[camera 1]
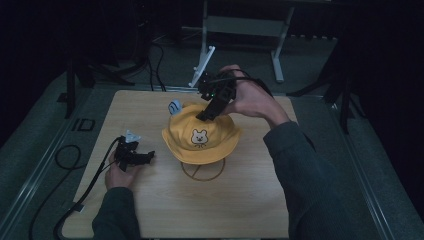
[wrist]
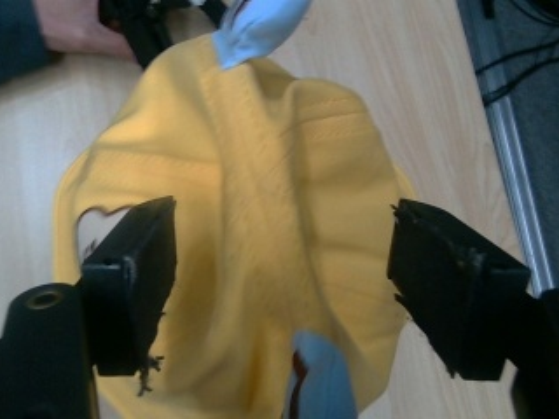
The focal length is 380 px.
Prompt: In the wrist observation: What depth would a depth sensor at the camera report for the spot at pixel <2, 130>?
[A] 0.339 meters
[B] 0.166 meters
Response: A

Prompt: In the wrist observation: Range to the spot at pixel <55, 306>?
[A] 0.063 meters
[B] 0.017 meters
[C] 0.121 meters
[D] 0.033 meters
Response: A

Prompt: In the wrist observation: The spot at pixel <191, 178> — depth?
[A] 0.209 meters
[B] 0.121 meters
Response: B

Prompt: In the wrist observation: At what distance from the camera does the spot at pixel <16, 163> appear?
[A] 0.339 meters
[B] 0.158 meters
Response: A

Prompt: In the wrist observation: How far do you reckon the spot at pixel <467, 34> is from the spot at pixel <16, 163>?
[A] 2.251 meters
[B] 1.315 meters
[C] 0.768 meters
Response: B

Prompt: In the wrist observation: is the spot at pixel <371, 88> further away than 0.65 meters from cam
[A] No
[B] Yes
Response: A

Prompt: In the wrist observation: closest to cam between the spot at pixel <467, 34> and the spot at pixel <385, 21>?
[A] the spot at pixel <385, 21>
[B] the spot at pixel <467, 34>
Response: A

